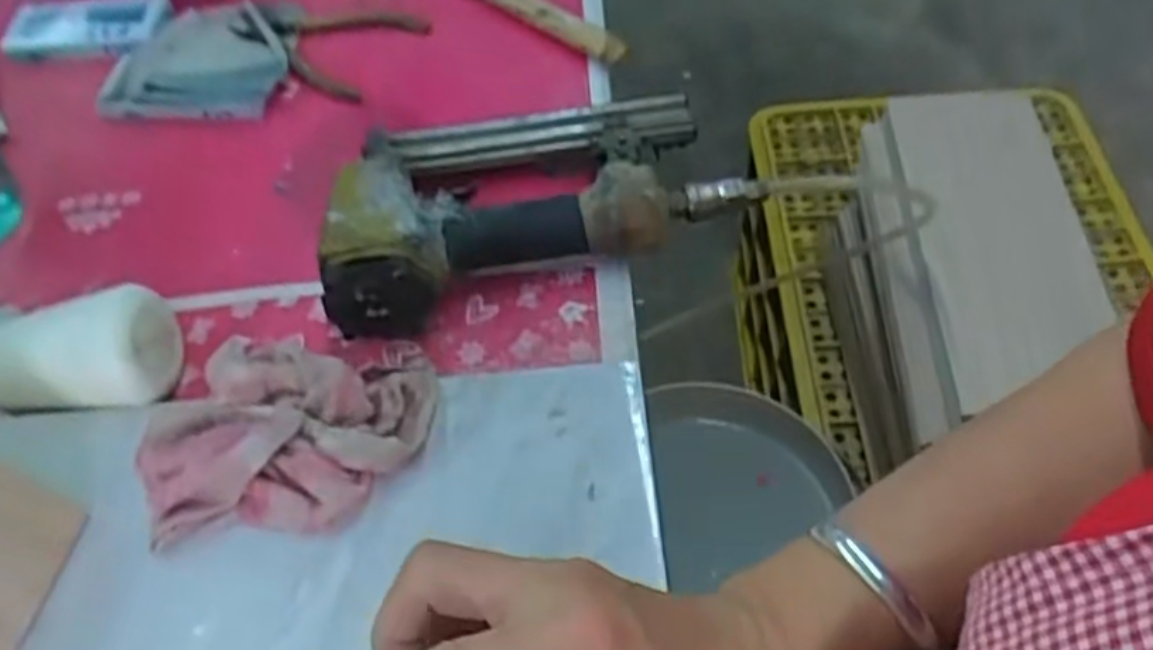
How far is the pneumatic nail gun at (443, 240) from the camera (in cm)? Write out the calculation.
Edge pixels: (317, 262), (693, 120)
Real span ≈ 24.4 cm
Span in pixels = √((693 - 317)² + (262 - 120)²) = 402 px
Focal length ≈ 920 px
Depth = focal length · real span / span in pixels = 920 · 24.4 / 402 = 55.8 cm
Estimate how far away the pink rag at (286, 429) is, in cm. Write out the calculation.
Edge pixels: (138, 448), (433, 418)
Real span ≈ 14.9 cm
Span in pixels = √((433 - 138)² + (448 - 418)²) = 297 px
Depth = focal length · real span / span in pixels = 920 · 14.9 / 297 = 46.2 cm
